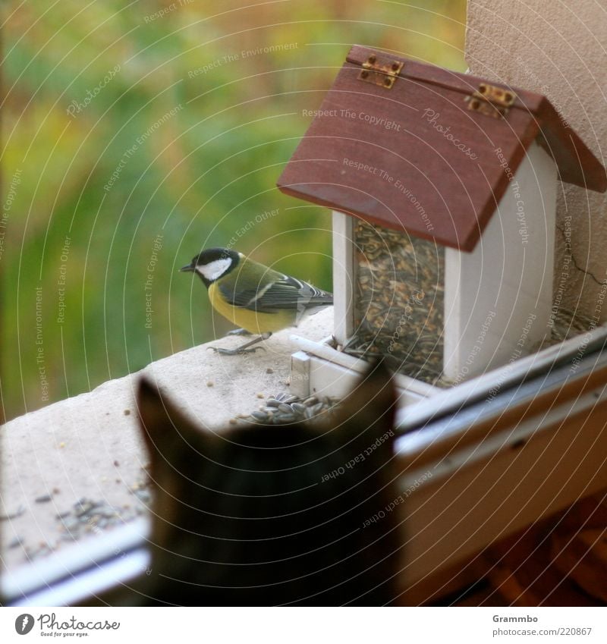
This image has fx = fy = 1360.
The white feeder wall at pixel (503, 277) appears at a camera distance of 118.2cm.
From where the picture was taken, the great tit at pixel (254, 295) is about 119.4cm away.
The spot at (312, 32) sits 116.1cm from the camera.
In camera coordinates, the spot at (398, 58) has a depth of 115.2cm.
